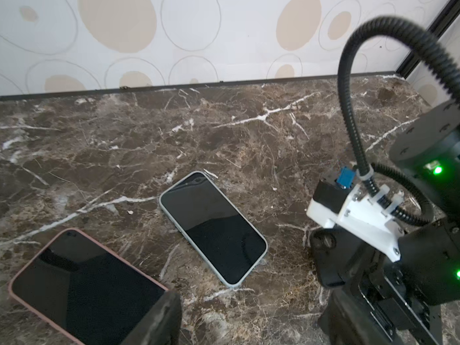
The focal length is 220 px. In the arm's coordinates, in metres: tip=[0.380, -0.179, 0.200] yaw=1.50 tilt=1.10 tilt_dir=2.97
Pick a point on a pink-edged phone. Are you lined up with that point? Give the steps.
Pink-edged phone: at (77, 284)
Where the gripper would land, going straight down: (216, 331)
Offset right in the picture ≈ -0.149 m
Offset up in the picture ≈ 0.038 m
Picture right, in the arm's axes = (cos(yaw), sin(yaw)) = (cos(1.50), sin(1.50)) = (0.071, 0.997)
Picture up, in the arm's axes = (-sin(yaw), cos(yaw)) = (-0.997, 0.071)
Move = offset right * picture right + offset up * picture up = -0.149 * (0.071, 0.997) + 0.038 * (-0.997, 0.071) = (-0.048, -0.146) m
Target = tip + move = (0.380, -0.179) + (-0.048, -0.146) = (0.332, -0.325) m
Length of the move = sqrt((-0.048)^2 + (-0.146)^2) = 0.154 m
Lined up (within 0.02 m)? 0.154 >= 0.02, so no
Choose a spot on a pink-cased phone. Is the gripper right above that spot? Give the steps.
Pink-cased phone: at (57, 327)
Where the gripper would land, going straight down: (216, 331)
Offset right in the picture ≈ -0.153 m
Offset up in the picture ≈ 0.002 m
Picture right, in the arm's axes = (cos(yaw), sin(yaw)) = (cos(1.50), sin(1.50)) = (0.071, 0.997)
Picture up, in the arm's axes = (-sin(yaw), cos(yaw)) = (-0.997, 0.071)
Move = offset right * picture right + offset up * picture up = -0.153 * (0.071, 0.997) + 0.002 * (-0.997, 0.071) = (-0.013, -0.152) m
Target = tip + move = (0.380, -0.179) + (-0.013, -0.152) = (0.367, -0.331) m
Length of the move = sqrt((-0.013)^2 + (-0.152)^2) = 0.153 m
Lined up (within 0.02 m)? 0.153 >= 0.02, so no
